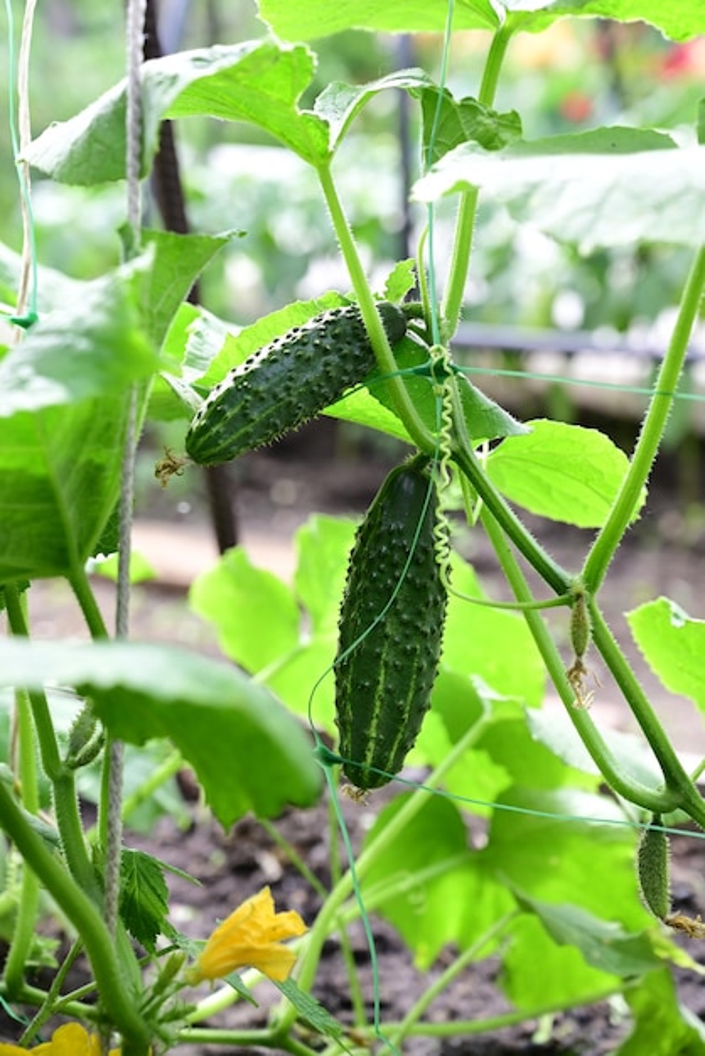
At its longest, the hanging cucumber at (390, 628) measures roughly 11 cm.
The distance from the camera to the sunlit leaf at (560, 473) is 76 cm.
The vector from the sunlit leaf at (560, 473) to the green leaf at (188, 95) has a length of 21 cm.
